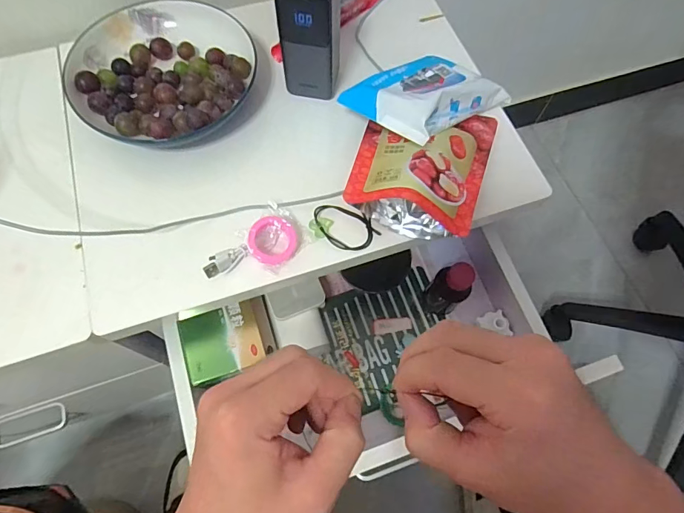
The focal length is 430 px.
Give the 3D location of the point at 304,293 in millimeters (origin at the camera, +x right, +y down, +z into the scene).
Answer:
(-44, 43, 507)

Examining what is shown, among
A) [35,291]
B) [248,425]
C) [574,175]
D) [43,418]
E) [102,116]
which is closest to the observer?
[248,425]

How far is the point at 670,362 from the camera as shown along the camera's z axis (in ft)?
2.733

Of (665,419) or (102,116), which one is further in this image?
(665,419)

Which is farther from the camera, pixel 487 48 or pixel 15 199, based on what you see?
pixel 487 48

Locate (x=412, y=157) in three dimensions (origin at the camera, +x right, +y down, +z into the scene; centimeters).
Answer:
(6.9, -9.7, 42.1)

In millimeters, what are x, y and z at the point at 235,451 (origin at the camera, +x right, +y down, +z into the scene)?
(-49, 90, 199)

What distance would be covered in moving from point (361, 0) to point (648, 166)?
878 mm

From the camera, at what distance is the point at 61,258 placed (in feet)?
1.344

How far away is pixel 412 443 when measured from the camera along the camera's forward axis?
8.68 inches

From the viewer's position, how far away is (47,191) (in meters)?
0.439

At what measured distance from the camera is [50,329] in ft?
1.257

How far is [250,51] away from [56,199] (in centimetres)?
25.3

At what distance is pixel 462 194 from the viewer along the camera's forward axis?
42.4cm

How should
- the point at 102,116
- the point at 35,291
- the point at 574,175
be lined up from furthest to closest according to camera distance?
the point at 574,175, the point at 102,116, the point at 35,291

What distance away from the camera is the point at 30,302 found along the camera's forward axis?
15.55 inches

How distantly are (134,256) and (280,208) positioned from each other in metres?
0.150

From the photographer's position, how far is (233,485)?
19.9 centimetres

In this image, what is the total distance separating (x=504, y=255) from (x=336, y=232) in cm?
21.4

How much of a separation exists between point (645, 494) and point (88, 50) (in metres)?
0.605

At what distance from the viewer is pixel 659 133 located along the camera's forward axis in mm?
1054

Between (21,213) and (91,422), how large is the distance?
20.35 inches
